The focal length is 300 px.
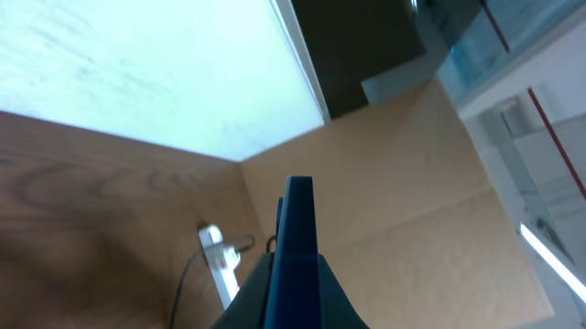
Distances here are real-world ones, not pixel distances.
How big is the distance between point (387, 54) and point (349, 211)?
1.816ft

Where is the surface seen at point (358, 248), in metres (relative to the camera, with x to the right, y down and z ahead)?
(0.214, 0.283, 1.009)

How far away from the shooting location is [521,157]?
2.974 meters

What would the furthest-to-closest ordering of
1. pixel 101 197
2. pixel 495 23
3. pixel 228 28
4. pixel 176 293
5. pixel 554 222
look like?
1. pixel 495 23
2. pixel 554 222
3. pixel 176 293
4. pixel 101 197
5. pixel 228 28

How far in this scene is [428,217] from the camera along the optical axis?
3.174 feet

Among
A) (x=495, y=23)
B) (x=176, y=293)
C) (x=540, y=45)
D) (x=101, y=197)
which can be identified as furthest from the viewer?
(x=495, y=23)

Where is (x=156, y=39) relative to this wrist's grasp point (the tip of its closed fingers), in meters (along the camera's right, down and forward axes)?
(-0.163, -0.181, 0.252)

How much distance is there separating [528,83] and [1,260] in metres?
3.446

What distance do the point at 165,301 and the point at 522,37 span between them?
11.461ft

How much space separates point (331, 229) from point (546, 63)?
245.5 cm

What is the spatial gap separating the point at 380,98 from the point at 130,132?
2.607 ft

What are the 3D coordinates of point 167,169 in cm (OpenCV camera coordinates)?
(-28.5, 1.0, 65.9)

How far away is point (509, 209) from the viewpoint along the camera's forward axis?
3.168 metres

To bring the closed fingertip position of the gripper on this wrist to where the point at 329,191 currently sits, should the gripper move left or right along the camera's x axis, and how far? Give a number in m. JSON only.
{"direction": "right", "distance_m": 0.119}

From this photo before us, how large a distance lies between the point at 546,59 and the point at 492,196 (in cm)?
205.5

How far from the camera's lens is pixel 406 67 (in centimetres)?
109.7

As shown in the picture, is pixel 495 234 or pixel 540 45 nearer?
pixel 495 234

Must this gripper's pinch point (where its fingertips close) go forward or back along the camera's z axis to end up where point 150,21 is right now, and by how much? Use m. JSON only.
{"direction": "forward", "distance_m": 0.224}

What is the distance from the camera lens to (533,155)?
288.1cm

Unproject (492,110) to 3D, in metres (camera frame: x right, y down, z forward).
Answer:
(2.168, -0.606, 3.248)

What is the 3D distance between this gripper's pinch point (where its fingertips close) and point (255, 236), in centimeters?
93.3

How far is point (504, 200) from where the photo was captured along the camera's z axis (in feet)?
10.462

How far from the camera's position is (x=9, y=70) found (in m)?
0.311

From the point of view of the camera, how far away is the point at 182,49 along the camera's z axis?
0.384 m

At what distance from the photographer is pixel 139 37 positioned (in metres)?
0.334

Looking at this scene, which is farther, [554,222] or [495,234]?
[554,222]
